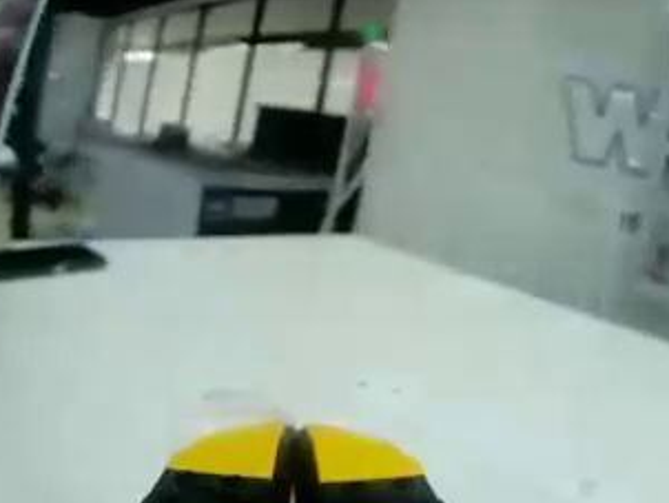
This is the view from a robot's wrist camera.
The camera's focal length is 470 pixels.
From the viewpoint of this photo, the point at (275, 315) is 58 cm away.
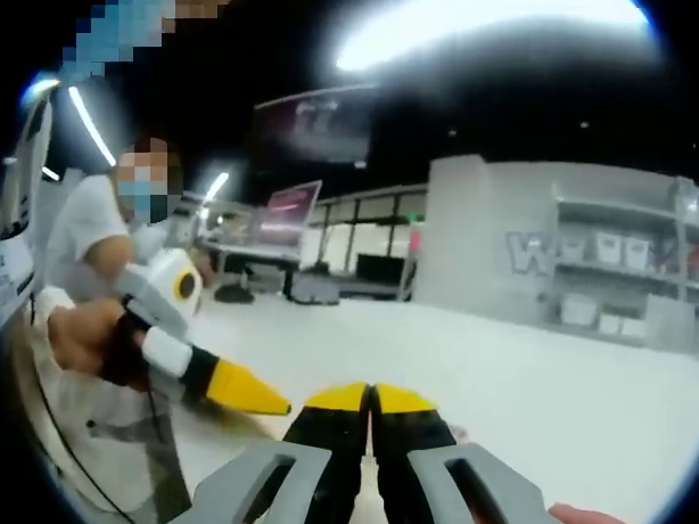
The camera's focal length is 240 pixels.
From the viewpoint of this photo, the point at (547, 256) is 250 cm away.
